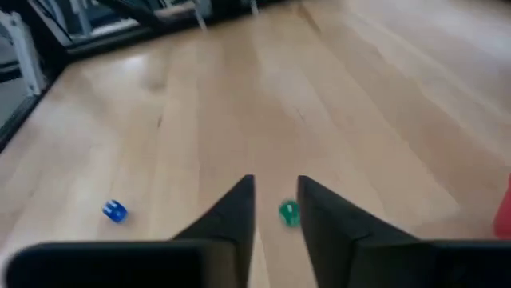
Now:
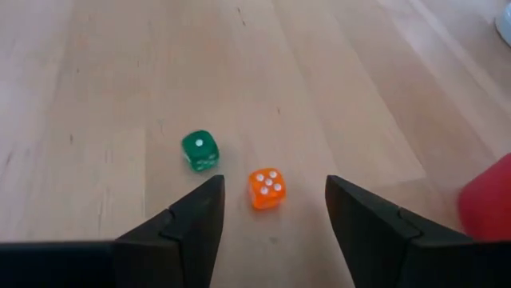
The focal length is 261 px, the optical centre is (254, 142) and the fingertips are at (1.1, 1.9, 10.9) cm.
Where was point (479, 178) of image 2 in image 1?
[504, 200]
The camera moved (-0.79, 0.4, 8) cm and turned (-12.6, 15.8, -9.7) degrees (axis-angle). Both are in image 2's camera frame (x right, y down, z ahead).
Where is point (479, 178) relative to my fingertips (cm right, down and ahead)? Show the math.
Same point in image 1: (504, 200)
Lens distortion: small
Without the rotation = (504, 200) rotated by (12.6, -15.8, 9.7) degrees = (382, 164)
Parallax in x = 382 - 479 = -97 px
Pixels from centre = 382 - 254 = 128 px
Depth = (focal length * move right - pixels from centre * move ahead) / parallax = (261 * (-0.79) - 128 * 8) / (-97) = (-206.19 - 1024) / (-97) = -1230.19 / (-97) = 12.7 cm
Right of the camera: about 11.1 cm
Down from the camera: about 1.7 cm
From the fingertips = (right, down, depth) - fingertips = (11.1, 1.7, 12.7) - (1.1, 1.9, 10.9) = (10.0, -0.2, 1.8) cm
Between the fingers? no
